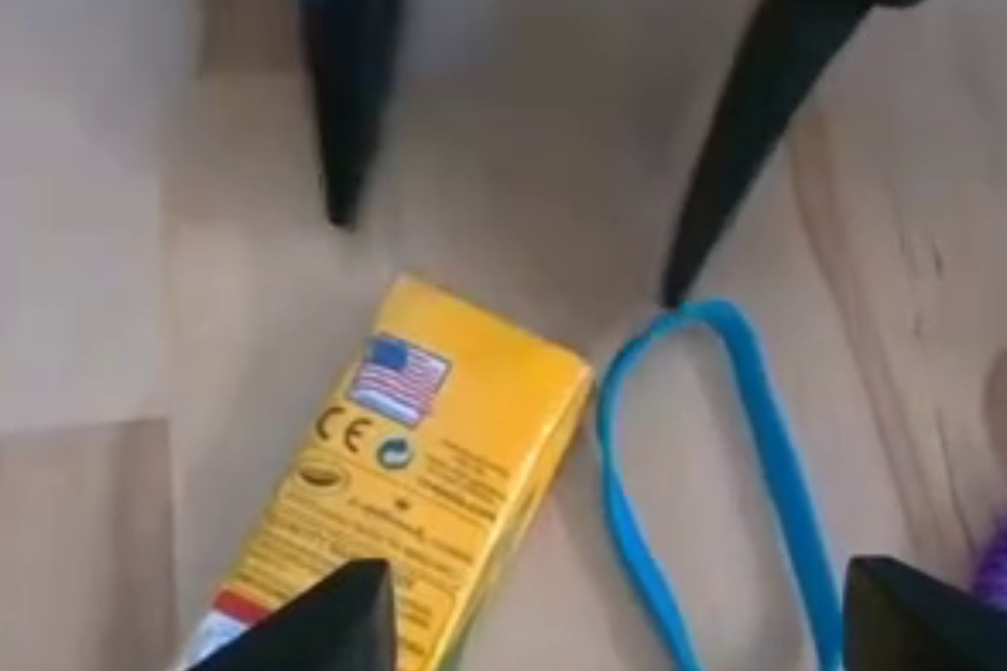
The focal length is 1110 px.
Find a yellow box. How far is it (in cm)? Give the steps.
Position in the image: (419, 477)
Opposite edges: (291, 465), (497, 574)
Span in the image = sqrt((497 - 291)**2 + (574 - 465)**2) = 233 px
Actual span ~ 3.7 cm
Distance = focal length * actual span / span in the image = 1110 * 3.7 / 233 = 17.6 cm
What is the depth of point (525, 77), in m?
0.224
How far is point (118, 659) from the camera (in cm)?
17.5
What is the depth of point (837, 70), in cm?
23.2
